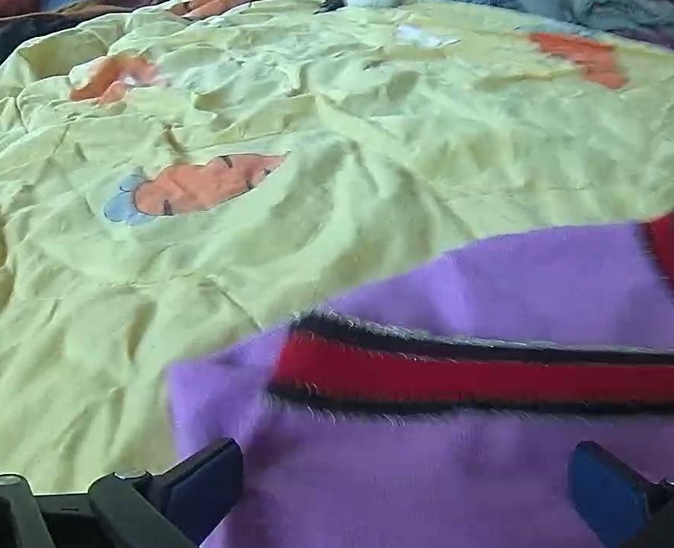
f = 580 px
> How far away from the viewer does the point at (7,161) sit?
0.313 m
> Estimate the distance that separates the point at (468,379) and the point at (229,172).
0.176 m
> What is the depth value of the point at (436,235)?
0.246 m
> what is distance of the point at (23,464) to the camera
0.162 m
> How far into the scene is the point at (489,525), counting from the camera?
0.135 m
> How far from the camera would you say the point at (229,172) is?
0.291 m
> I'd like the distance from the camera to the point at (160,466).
0.162 m
